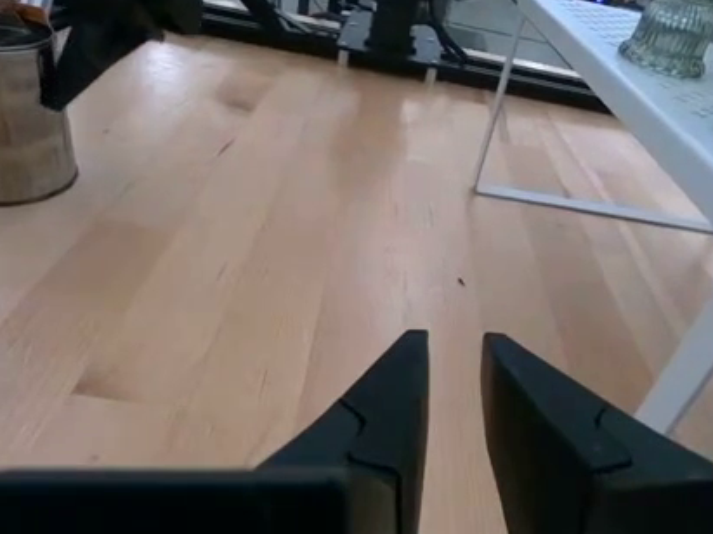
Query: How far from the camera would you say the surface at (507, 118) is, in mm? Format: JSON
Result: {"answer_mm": 610}
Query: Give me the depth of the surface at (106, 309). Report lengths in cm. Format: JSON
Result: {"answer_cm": 29.2}
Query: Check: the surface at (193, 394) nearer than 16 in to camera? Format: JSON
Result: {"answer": true}
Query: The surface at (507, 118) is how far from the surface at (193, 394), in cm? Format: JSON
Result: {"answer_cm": 48.1}
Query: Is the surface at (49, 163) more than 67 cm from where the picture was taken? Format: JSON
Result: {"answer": false}
